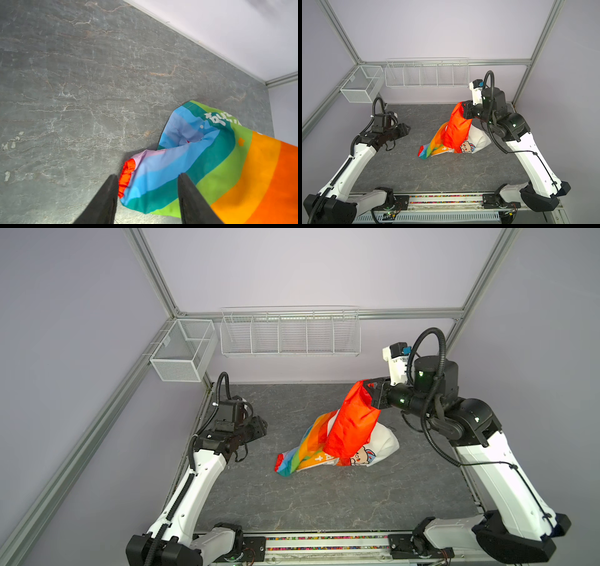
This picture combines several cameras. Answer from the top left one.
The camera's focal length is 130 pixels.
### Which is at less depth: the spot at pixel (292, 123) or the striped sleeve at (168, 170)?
the striped sleeve at (168, 170)

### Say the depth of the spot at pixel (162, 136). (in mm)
353 mm

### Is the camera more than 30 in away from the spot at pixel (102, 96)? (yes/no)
no

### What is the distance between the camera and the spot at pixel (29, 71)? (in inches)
9.8 in

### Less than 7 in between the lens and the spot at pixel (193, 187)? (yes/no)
yes

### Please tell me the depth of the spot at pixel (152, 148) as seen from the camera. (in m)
0.335 m

